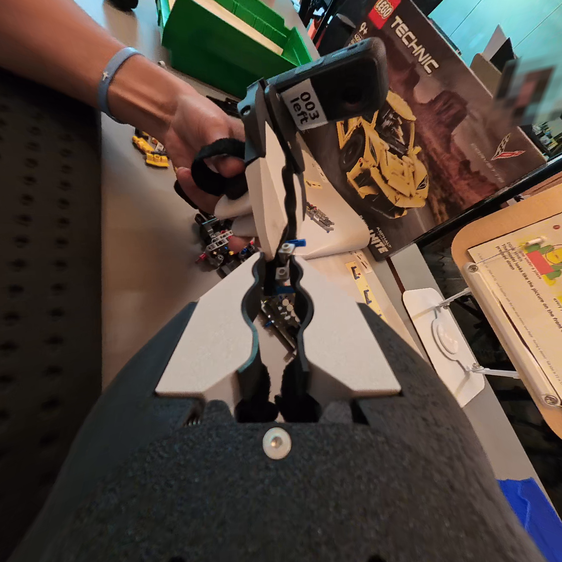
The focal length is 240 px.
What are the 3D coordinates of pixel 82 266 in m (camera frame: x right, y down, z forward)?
(-0.173, -0.013, 0.205)

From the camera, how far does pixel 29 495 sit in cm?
14.0

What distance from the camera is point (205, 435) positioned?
0.166 feet

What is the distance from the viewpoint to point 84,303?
0.196m

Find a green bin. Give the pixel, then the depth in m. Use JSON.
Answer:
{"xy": [228, 45], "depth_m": 0.402}

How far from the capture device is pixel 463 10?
3278mm

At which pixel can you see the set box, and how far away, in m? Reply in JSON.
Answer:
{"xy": [426, 137], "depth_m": 0.384}

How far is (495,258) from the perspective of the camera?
0.366m

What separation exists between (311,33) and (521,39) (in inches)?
103.85

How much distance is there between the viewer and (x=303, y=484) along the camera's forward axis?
1.72 inches

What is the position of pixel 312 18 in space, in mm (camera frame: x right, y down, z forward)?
(390, -3292, 2952)

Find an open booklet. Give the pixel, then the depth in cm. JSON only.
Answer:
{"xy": [334, 225], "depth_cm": 43.1}

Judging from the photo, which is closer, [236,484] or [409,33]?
[236,484]

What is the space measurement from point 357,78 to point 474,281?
0.346 m

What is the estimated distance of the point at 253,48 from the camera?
0.411 metres

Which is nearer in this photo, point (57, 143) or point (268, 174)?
point (268, 174)

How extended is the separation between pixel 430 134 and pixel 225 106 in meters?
0.358

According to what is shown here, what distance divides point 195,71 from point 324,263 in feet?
1.395

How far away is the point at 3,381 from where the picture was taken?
0.504ft

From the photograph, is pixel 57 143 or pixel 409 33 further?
pixel 409 33
